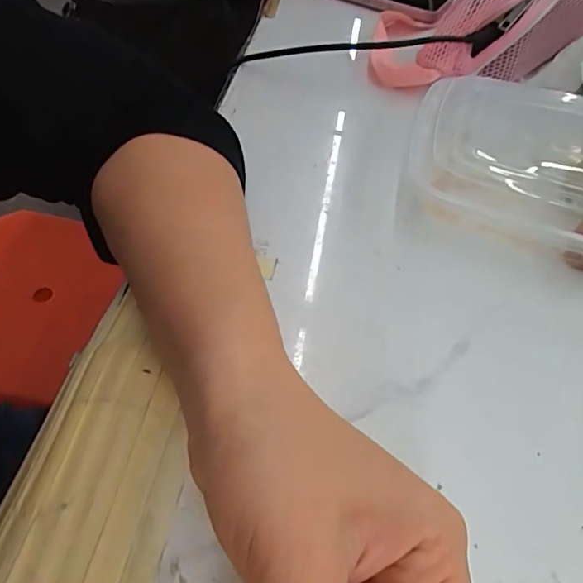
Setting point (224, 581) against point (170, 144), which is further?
point (170, 144)

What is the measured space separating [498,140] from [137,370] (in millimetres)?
248

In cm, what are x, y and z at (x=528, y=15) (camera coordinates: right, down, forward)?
(18.5, -21.6, 38.4)

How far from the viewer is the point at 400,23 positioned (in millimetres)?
485

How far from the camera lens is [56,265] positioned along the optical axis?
644 millimetres

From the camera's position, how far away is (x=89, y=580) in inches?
7.48

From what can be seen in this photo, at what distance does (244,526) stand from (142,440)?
3.96 inches

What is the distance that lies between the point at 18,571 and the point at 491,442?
0.209 meters

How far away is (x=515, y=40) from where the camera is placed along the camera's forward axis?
0.396 m

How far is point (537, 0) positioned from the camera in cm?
38.4

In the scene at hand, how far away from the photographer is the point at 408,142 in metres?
0.335

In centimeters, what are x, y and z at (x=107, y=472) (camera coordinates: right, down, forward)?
(-7.8, 7.6, 21.4)

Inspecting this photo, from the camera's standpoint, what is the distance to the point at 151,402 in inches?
9.15

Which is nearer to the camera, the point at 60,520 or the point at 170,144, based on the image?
the point at 60,520

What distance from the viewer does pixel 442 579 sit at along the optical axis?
142 mm

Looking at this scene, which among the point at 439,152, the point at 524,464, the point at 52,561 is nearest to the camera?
the point at 52,561

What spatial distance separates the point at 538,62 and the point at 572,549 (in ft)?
1.305

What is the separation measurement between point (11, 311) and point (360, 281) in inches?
19.65

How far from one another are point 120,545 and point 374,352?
0.150 metres

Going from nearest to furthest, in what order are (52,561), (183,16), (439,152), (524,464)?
(52,561)
(524,464)
(439,152)
(183,16)

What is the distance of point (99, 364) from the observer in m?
0.248

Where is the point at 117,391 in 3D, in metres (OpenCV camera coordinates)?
(-0.081, 0.046, 0.234)

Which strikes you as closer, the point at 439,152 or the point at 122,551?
the point at 122,551
